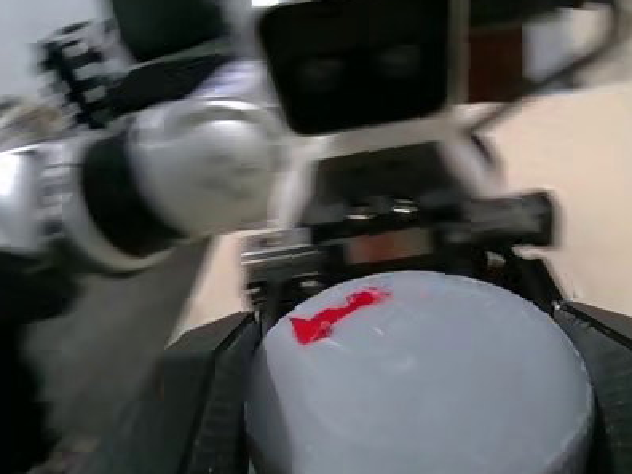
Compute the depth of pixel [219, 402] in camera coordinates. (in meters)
I'd say 0.075 meters.
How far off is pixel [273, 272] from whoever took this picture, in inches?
Looks like 5.6 inches.
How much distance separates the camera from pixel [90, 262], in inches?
11.6 inches, roughly.
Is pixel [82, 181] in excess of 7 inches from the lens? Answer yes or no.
yes
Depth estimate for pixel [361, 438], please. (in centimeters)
It's 7.4 centimeters away.
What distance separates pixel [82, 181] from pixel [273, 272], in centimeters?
16.8 centimeters or so.
